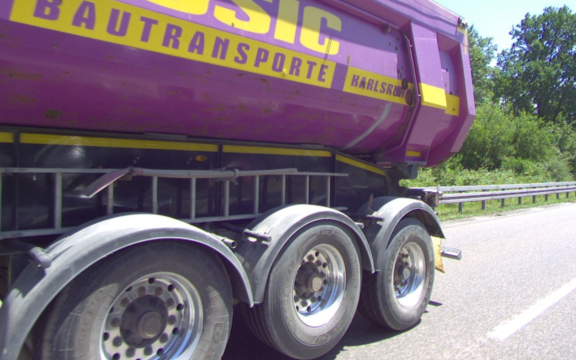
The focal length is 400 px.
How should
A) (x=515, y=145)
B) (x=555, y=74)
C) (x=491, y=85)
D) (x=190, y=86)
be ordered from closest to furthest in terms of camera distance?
(x=190, y=86) < (x=515, y=145) < (x=555, y=74) < (x=491, y=85)

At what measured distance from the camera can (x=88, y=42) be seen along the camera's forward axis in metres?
1.89

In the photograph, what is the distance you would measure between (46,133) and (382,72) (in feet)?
8.62

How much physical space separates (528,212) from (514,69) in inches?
1747

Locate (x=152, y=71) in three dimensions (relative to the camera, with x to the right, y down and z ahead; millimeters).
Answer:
(-765, -591, 2204)

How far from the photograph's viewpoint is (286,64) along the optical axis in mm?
2770

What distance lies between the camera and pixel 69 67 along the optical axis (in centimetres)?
190

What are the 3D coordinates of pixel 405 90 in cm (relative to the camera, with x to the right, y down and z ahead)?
(110, -81, 378)

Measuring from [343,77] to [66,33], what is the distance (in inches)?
79.9

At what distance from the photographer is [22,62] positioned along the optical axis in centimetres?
179

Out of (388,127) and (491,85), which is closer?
(388,127)

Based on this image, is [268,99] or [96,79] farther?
[268,99]

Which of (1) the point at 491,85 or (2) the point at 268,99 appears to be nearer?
(2) the point at 268,99

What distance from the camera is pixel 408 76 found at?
3.78m

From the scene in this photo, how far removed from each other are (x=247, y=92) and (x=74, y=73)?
3.49 ft

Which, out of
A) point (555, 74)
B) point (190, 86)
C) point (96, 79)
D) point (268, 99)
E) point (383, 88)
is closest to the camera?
point (96, 79)

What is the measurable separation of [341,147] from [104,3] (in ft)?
8.22

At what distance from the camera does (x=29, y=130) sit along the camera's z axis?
1751 millimetres

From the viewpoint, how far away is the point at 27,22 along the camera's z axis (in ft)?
5.53

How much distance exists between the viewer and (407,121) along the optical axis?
13.4 ft

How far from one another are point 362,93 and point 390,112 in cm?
53

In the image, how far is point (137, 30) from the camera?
202 centimetres

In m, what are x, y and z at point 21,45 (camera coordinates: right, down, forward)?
(-1.19, -0.58, 1.71)
